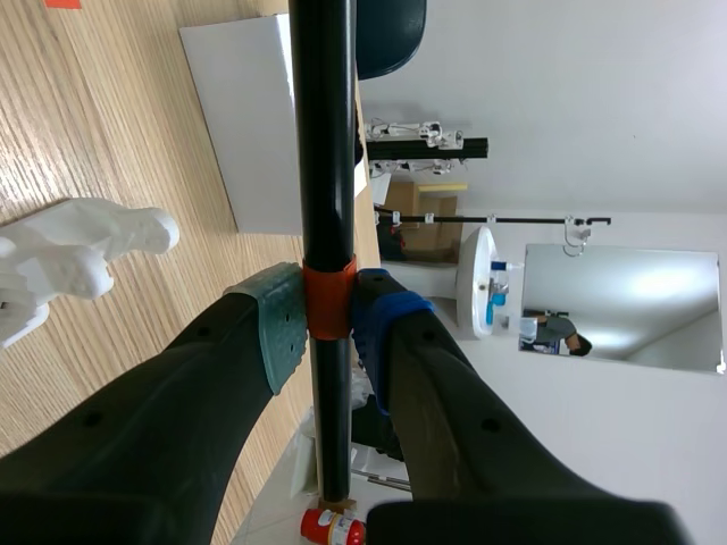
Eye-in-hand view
**Question:** closer one? the spot at pixel (595,481) / the spot at pixel (15,358)
**Answer:** The spot at pixel (15,358) is closer to the camera.

**Question:** closer one? the spot at pixel (476,183) / the spot at pixel (594,89)
**Answer:** The closer one is the spot at pixel (594,89).

**Question:** Please tell me whether the spot at pixel (441,44) or the spot at pixel (414,208) is farther from the camera.
**Answer:** It's the spot at pixel (414,208).

**Question:** How far apart are the spot at pixel (594,89) and the spot at pixel (441,44) in real space, point to point?
**Answer:** Estimated: 0.59m.

**Question:** What distance separates the spot at pixel (508,391) from the camera?
**Answer:** I'd estimate 2.30m.

